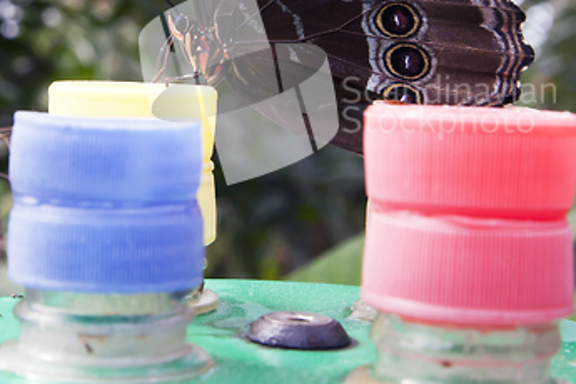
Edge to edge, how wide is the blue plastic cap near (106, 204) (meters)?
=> 0.028
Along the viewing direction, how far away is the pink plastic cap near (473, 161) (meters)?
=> 0.187
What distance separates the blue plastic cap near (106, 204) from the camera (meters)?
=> 0.190
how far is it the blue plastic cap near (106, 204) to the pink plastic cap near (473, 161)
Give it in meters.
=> 0.055
